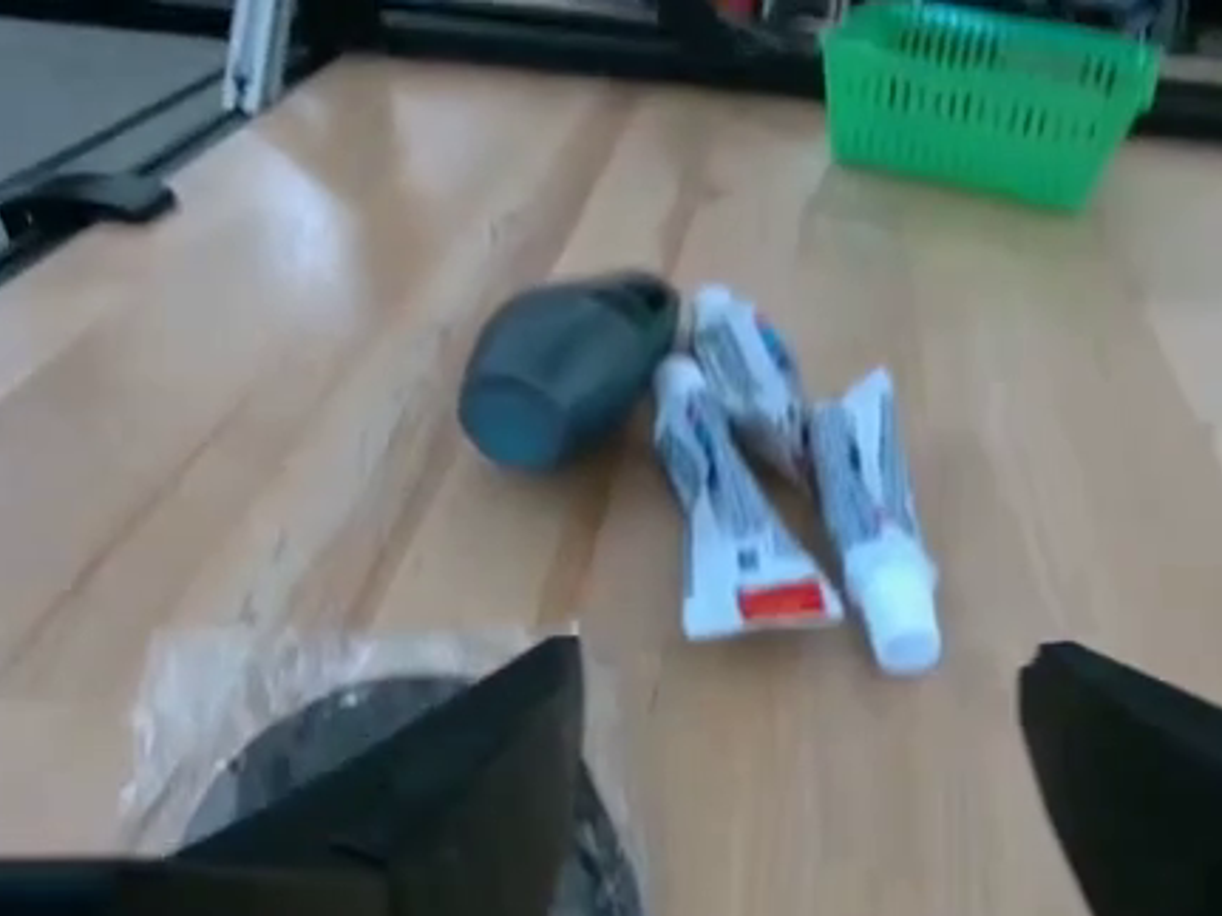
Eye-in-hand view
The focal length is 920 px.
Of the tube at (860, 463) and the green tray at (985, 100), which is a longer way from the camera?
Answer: the green tray
